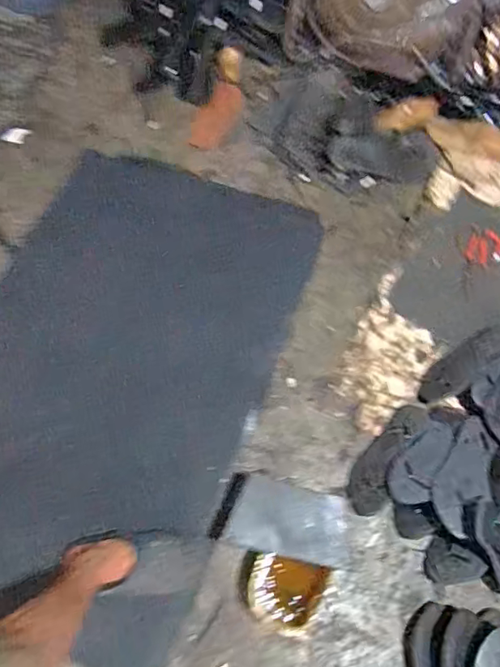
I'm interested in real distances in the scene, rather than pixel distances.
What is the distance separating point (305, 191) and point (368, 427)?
0.616m

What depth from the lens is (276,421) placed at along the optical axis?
3.477 ft

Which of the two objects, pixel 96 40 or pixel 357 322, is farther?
pixel 96 40

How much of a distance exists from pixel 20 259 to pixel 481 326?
1.110 meters

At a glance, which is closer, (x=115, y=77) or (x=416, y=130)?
(x=416, y=130)

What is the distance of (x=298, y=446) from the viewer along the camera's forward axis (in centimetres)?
104.3

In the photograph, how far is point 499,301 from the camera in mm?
1140

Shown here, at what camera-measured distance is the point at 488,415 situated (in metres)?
1.009

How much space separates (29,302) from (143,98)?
69.1 centimetres

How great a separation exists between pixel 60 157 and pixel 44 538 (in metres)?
0.986

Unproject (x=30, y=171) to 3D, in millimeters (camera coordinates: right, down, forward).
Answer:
(-609, -450, 1341)

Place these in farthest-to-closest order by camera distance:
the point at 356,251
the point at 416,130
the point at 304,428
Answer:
the point at 416,130
the point at 356,251
the point at 304,428

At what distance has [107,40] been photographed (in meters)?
1.495

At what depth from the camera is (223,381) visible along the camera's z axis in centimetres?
115.5

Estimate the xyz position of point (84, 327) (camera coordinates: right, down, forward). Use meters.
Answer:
(-0.421, -0.015, 1.253)

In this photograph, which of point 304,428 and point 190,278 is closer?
point 304,428

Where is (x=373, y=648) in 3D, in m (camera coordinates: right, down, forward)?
(0.211, 0.544, 0.911)

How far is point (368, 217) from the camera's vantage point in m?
1.264

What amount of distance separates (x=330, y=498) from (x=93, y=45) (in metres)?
1.497

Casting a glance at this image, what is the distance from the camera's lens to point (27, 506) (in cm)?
105.0

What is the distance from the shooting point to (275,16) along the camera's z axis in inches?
56.73

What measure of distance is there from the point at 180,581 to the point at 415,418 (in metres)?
0.549

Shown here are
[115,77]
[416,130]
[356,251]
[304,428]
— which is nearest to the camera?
[304,428]
